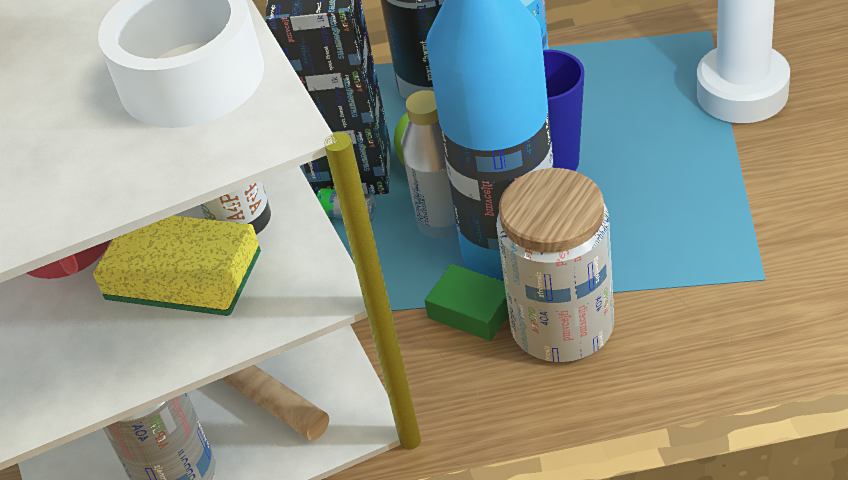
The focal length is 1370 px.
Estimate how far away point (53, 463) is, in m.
1.100
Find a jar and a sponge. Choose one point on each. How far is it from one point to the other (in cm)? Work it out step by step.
Jar: at (556, 264), depth ≈ 101.8 cm
Sponge: at (180, 265), depth ≈ 97.2 cm
Difference across the image ≈ 27.2 cm
Depth difference = 101.8 - 97.2 = 4.6 cm
Distance = √(difference across the image² + depth difference²) = √(27.2² + 4.6²) = 27.6 cm
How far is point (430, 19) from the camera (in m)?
1.260
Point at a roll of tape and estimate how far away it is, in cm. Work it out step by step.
Location: (185, 77)
Edge pixels: (107, 64), (263, 64)
Apparent span = 263 - 107 = 156 px
Real span ≈ 10.0 cm
Distance from the camera = focal length · real span / apparent span = 1370 · 10.0 / 156 = 87.8 cm
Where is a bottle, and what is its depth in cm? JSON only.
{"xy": [427, 167], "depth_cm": 116.0}
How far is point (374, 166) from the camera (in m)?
1.246
